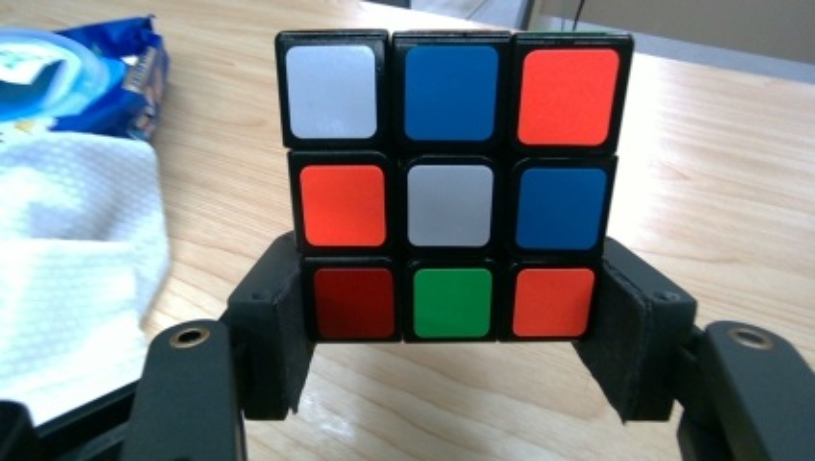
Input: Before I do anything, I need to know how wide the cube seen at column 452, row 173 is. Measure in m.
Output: Approximately 0.015 m
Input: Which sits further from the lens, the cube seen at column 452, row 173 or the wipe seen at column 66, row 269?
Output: The wipe
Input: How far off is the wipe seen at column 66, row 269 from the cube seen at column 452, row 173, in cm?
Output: Approximately 15.6 cm
